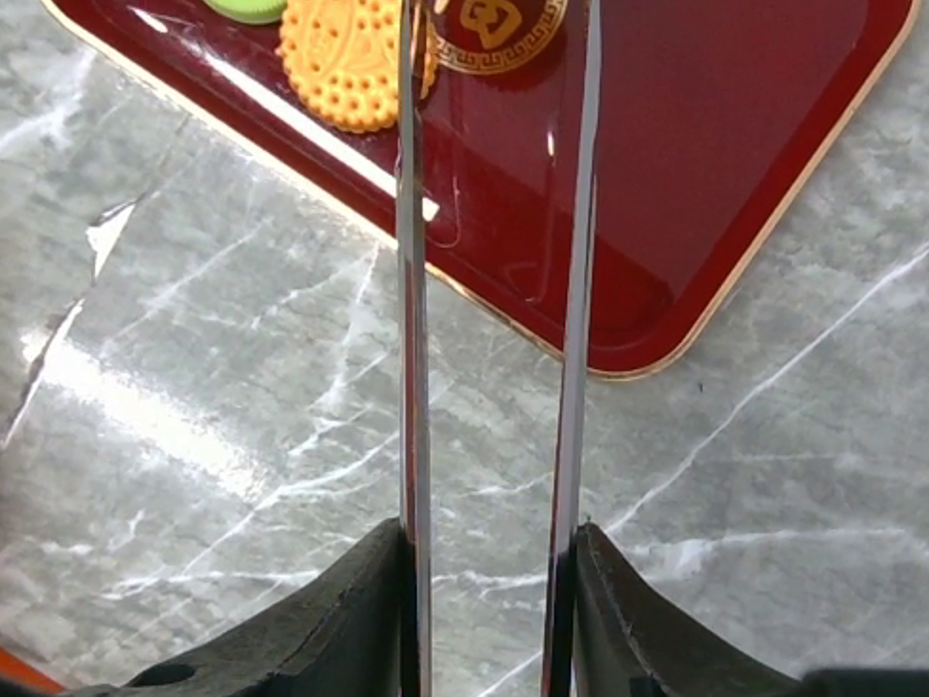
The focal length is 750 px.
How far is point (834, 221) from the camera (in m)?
0.254
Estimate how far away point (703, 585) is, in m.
0.278
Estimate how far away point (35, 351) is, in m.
0.260
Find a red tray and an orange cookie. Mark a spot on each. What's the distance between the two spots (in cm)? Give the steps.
Red tray: pixel (731, 88), depth ≈ 24.4 cm
Orange cookie: pixel (337, 50), depth ≈ 23.0 cm
Offset in the image plane ≈ 12.6 cm
Depth offset = 24.4 - 23.0 = 1.4 cm
Distance = sqrt(offset in the image plane^2 + depth offset^2) = sqrt(12.6^2 + 1.4^2) = 12.7 cm
